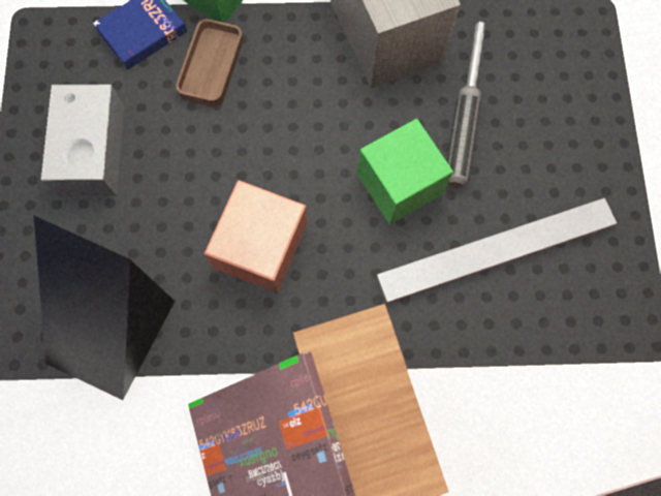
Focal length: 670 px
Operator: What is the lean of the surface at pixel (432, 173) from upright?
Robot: 90 degrees
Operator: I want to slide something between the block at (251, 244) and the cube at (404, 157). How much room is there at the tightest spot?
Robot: 5.2 centimetres
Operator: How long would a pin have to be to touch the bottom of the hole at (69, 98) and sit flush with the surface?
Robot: 0.6 centimetres
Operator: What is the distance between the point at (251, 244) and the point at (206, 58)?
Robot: 17.5 centimetres
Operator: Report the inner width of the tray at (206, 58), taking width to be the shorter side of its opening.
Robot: 3.2 centimetres
